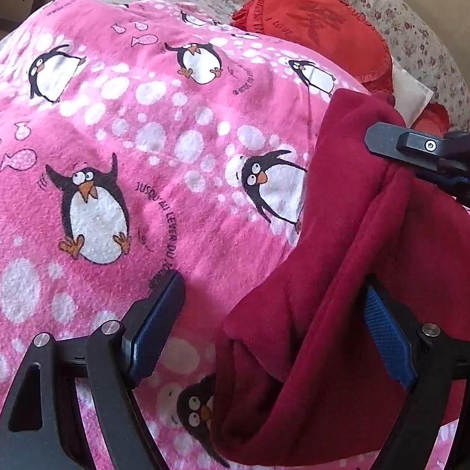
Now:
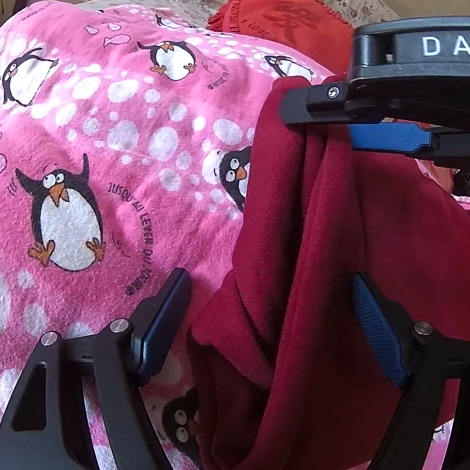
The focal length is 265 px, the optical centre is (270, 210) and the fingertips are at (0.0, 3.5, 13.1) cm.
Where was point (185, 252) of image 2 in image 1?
[207, 249]
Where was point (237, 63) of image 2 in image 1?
[262, 68]
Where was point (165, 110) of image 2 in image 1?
[192, 113]
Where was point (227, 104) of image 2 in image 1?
[252, 110]
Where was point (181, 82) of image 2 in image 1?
[207, 86]
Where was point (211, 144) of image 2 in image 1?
[234, 149]
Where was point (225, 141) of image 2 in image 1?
[248, 146]
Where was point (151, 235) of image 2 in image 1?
[175, 232]
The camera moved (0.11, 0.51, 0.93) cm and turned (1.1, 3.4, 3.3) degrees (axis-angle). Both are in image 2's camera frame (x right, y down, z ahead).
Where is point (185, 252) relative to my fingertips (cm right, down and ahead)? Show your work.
In image 1: (207, 249)
Lens distortion: small
Without the rotation = (207, 249) rotated by (-1.1, -3.4, -3.3) degrees = (192, 259)
Shift in x = 192 − 185 = 7 px, too small to triangulate
Depth ≈ 12.0 cm
Right of the camera ≈ -4.0 cm
Down from the camera ≈ 2.0 cm
From the fingertips = (right, down, depth) − fingertips = (-4.0, 2.0, 12.0) − (0.0, 3.5, 13.1) = (-4.0, -1.5, -1.1) cm
If I closed now, would that point be between the fingertips? maybe
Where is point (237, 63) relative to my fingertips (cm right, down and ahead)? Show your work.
In image 1: (262, 68)
Lens distortion: too large to triangulate
Depth ≈ 19.1 cm
Right of the camera ≈ -2.7 cm
Down from the camera ≈ -12.0 cm
From the fingertips = (right, down, depth) − fingertips = (-2.7, -12.0, 19.1) − (0.0, 3.5, 13.1) = (-2.7, -15.5, 6.0) cm
If I closed now, would that point be between the fingertips? no
